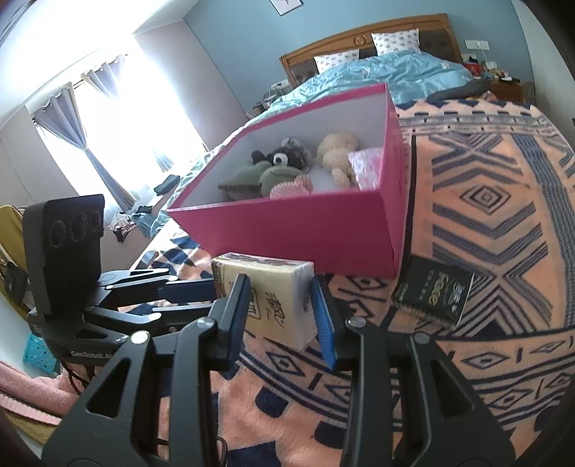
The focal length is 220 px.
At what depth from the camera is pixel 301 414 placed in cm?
13.0

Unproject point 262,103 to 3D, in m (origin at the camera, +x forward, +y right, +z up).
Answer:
(2.370, -0.200, 1.466)

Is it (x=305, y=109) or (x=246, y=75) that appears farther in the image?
(x=246, y=75)

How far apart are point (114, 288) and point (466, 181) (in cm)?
38.1

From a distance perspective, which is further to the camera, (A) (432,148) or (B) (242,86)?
(B) (242,86)

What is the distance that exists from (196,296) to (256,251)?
103 millimetres

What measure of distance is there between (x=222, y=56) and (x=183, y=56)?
1.705 ft

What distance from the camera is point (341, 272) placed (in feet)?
0.683

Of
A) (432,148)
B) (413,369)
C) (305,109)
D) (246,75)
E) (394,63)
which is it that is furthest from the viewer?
(246,75)

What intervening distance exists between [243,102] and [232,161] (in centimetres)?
275.9

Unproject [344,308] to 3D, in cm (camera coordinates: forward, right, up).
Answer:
(8.6, 2.8, -3.5)

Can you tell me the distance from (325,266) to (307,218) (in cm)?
7.0

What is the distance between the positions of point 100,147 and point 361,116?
8.377ft

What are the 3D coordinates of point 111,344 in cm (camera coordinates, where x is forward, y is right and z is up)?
(7.5, -8.4, -5.9)

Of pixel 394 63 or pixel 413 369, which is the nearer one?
pixel 413 369

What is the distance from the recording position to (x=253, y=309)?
124 millimetres

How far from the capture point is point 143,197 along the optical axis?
7.094 feet

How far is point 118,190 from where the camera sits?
6.218 ft

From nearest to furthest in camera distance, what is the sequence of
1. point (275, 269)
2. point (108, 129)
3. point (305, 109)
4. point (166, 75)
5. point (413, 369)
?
point (413, 369)
point (275, 269)
point (305, 109)
point (108, 129)
point (166, 75)

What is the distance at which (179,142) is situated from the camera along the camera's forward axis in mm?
2329

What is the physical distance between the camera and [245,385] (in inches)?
6.66

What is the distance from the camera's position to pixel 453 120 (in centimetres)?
27.2

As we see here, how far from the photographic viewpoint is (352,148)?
0.312 metres
